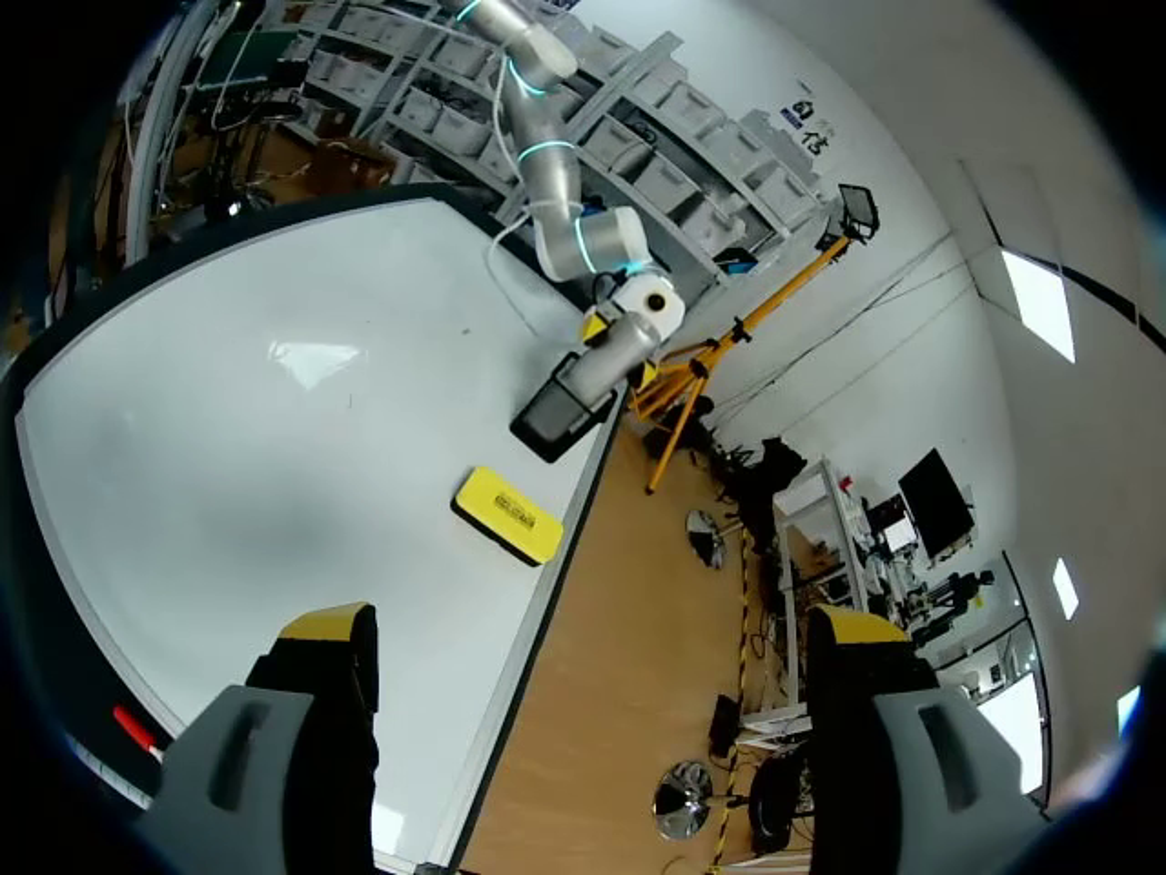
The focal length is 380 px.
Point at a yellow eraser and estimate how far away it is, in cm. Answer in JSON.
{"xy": [487, 502], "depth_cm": 34.8}
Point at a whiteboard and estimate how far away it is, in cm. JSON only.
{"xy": [277, 369], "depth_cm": 28.0}
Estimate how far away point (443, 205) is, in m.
0.67
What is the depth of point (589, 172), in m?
1.80
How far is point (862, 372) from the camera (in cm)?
226.3
